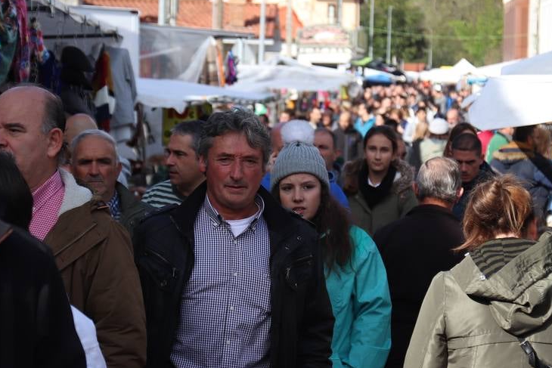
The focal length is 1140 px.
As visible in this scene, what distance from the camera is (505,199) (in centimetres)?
406

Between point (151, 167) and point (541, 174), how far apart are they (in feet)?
15.1

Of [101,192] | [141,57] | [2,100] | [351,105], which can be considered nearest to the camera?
[2,100]

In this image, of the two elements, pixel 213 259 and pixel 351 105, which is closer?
pixel 213 259

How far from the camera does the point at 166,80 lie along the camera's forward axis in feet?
52.0

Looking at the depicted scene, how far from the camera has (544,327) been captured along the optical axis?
3.82m

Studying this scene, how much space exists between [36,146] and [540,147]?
717 centimetres

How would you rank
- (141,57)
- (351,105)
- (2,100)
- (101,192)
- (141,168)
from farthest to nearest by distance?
(351,105) → (141,57) → (141,168) → (101,192) → (2,100)

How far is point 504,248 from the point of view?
153 inches

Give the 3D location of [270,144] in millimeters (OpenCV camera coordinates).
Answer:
(-21, -147, 4255)

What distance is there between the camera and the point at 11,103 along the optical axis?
3.78 meters

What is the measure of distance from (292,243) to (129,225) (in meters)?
1.10

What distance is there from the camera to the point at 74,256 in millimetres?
3461

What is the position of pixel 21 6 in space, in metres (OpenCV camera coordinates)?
(-1.75, -1.22, 7.89)

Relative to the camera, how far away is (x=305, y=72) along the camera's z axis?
21.3m

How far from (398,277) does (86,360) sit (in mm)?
3314

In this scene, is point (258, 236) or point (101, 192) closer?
point (258, 236)

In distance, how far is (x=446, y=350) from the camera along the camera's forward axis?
3.96m

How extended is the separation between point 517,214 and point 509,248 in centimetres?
22

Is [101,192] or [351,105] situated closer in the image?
[101,192]

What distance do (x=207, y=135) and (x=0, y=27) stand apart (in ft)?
12.0

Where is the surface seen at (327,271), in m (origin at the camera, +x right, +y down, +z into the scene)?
(0.22, 0.37, 4.83)

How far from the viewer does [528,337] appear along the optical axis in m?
3.82
